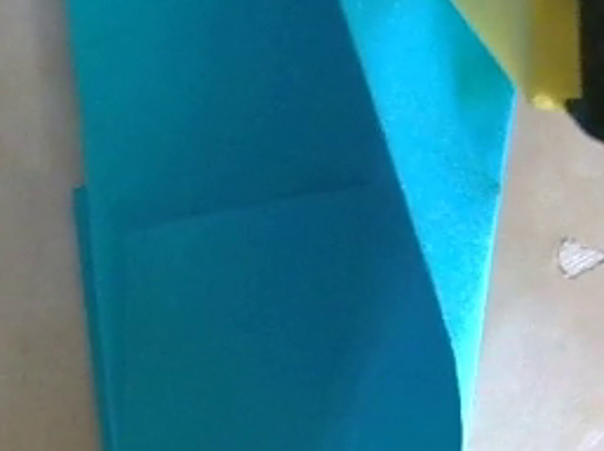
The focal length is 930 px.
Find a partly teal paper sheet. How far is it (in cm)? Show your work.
Pixel: (299, 113)
Opposite edges: (83, 249), (491, 228)
Size in pixels = √((491 − 83)² + (249 − 228)²) = 409 px
Real size ≈ 4.9 cm
Distance from the camera = focal length × real size ÷ size in pixels = 930 × 4.9 ÷ 409 = 11.1 cm
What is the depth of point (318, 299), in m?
0.108
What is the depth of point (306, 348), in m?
0.108
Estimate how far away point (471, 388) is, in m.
0.127
